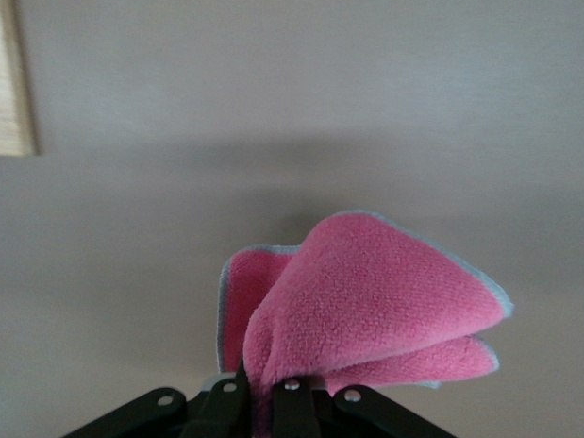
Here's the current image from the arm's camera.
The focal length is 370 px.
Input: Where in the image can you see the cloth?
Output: <368, 299>
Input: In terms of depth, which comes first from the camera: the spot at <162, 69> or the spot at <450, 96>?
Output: The spot at <450, 96>.
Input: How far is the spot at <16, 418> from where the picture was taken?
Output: About 56.8 centimetres.
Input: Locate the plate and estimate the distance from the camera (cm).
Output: Can't see any plate.
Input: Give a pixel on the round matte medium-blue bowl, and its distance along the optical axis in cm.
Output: Not visible.
